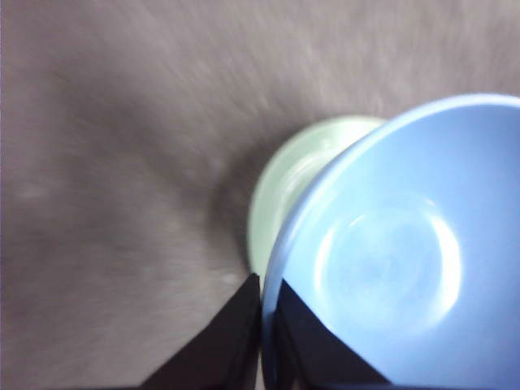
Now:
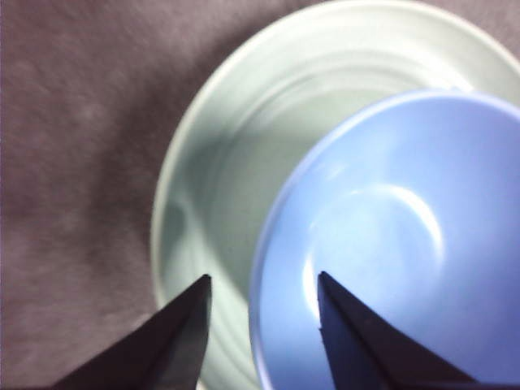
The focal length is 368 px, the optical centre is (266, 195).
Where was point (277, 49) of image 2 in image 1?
[315, 136]
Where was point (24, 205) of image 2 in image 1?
[177, 204]
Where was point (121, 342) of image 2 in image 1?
on the gripper
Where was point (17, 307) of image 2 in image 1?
[166, 259]
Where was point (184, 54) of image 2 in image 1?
[265, 136]
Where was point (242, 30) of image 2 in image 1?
[295, 127]
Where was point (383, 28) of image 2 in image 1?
[369, 131]
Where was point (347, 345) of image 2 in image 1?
on the gripper
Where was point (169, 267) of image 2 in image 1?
[255, 240]
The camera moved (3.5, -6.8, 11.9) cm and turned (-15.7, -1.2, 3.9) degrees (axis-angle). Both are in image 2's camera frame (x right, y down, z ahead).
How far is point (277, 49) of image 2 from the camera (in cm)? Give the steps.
In image 1: (315, 136)
Lens distortion: small
With the camera's turn undone = (315, 136) rotated by (15.7, 1.2, -3.9) degrees = (319, 21)
Parallax in x = 319 - 277 = 42 px
Pixels from centre = 319 - 266 = 53 px
Depth = (focal length × move right - pixels from centre × move ahead) / parallax = (368 × 3.5 - 53 × 11.9) / 42 = (1288 - 630.7) / 42 = 657.3 / 42 = 15.6 cm
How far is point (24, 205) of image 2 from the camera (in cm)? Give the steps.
In image 1: (177, 204)
Lens distortion: small
With the camera's turn undone = (177, 204) rotated by (15.7, 1.2, -3.9) degrees = (180, 108)
Parallax in x = 180 - 24 = 156 px
Pixels from centre = 180 - 266 = -86 px
Depth = (focal length × move right - pixels from centre × move ahead) / parallax = (368 × 3.5 - (-86) × 11.9) / 156 = (1288 - (-1023.4)) / 156 = 2311.4 / 156 = 14.8 cm
